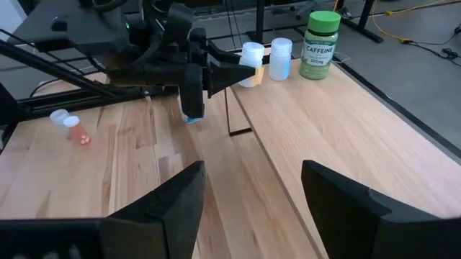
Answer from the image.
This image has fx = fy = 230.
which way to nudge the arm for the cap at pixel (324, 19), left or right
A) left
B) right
B) right
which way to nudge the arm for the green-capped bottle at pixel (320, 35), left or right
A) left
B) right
B) right
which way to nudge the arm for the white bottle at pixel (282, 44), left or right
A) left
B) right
B) right
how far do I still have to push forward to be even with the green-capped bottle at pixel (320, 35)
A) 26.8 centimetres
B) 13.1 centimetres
A) 26.8 centimetres
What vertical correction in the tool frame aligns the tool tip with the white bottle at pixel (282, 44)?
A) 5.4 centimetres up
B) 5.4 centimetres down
A) 5.4 centimetres up
